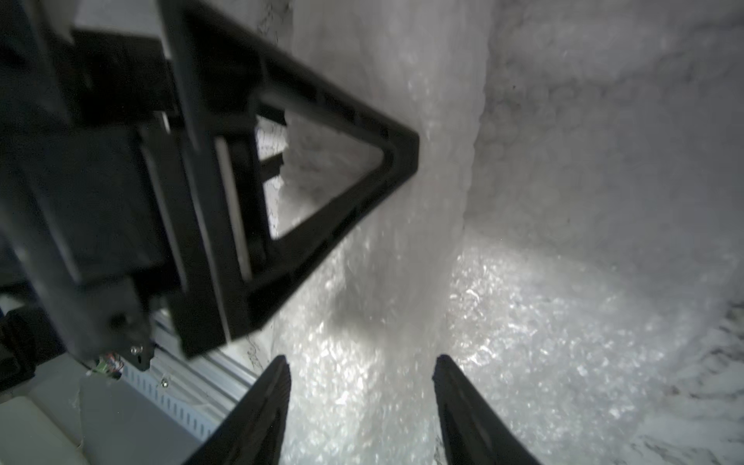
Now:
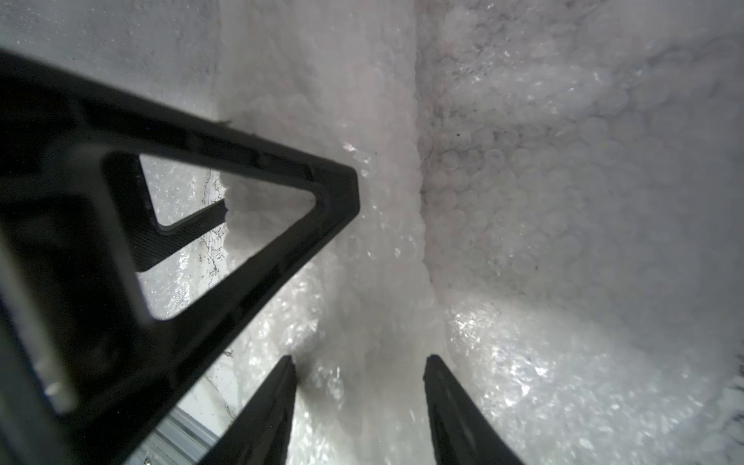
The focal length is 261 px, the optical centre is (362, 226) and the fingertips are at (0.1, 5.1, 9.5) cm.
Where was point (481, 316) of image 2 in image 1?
[507, 262]
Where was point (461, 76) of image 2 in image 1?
[524, 23]
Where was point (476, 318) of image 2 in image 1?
[502, 263]
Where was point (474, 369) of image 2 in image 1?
[493, 306]
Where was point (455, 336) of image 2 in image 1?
[480, 278]
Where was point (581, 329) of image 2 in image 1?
[597, 276]
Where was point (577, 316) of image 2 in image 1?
[595, 265]
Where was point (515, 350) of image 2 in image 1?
[534, 292]
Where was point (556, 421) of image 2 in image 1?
[560, 352]
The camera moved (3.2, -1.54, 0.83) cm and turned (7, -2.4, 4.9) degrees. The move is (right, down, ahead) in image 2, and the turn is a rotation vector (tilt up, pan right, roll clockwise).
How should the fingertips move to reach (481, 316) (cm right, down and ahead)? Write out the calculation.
Same point in image 1: (507, 262)
Lens distortion: small
Corrected for the turn = (507, 262) rotated by (-7, 2.4, -4.9) degrees = (529, 283)
Shift in x = 529 − 481 = 48 px
Pixels from centre = 529 − 362 = 167 px
Depth = (focal length × move right − pixels from centre × move ahead) ÷ shift = (261 × 3.2 − 167 × 0.83) ÷ 48 = (835.2 − 138.61) ÷ 48 = 696.59 ÷ 48 = 14.5 cm
Right of the camera ≈ 6.6 cm
Down from the camera ≈ 4.7 cm
From the fingertips = (right, down, depth) − fingertips = (6.6, 4.7, 14.5) − (0.1, 5.1, 9.5) = (6.5, -0.4, 5.0) cm
Between the fingers? no
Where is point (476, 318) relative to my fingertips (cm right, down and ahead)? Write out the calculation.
Same point in image 1: (502, 263)
Lens distortion: small
Corrected for the turn = (502, 263) rotated by (-7, 2.4, -4.9) degrees = (524, 284)
Shift in x = 524 − 476 = 48 px
Pixels from centre = 524 − 362 = 162 px
Depth = (focal length × move right − pixels from centre × move ahead) ÷ shift = (261 × 3.2 − 162 × 0.83) ÷ 48 = (835.2 − 134.46) ÷ 48 = 700.74 ÷ 48 = 14.6 cm
Right of the camera ≈ 6.4 cm
Down from the camera ≈ 4.8 cm
From the fingertips = (right, down, depth) − fingertips = (6.4, 4.8, 14.6) − (0.1, 5.1, 9.5) = (6.3, -0.3, 5.1) cm
Between the fingers? no
